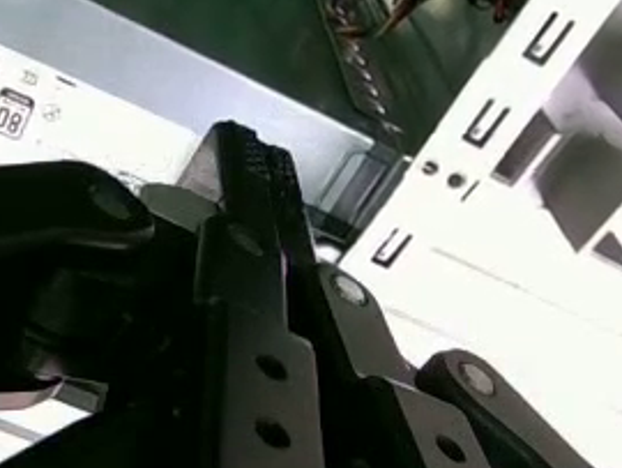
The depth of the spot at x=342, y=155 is 0.227 meters.
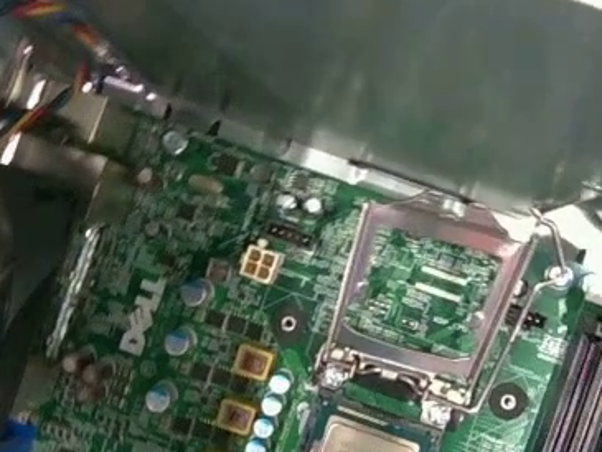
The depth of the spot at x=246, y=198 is 0.216 meters.
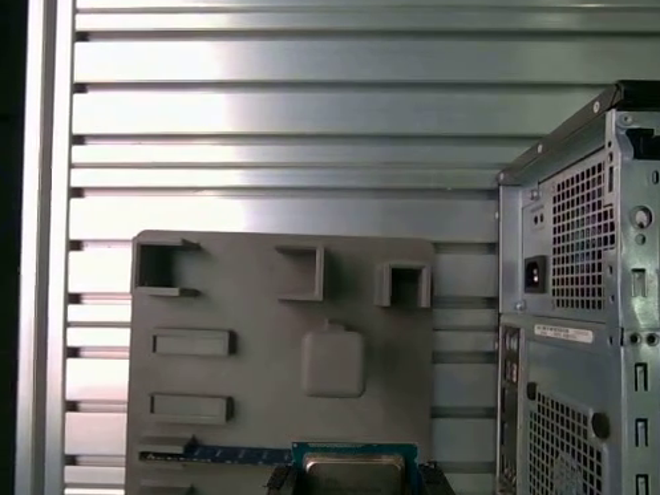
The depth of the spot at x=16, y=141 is 1.291 meters.
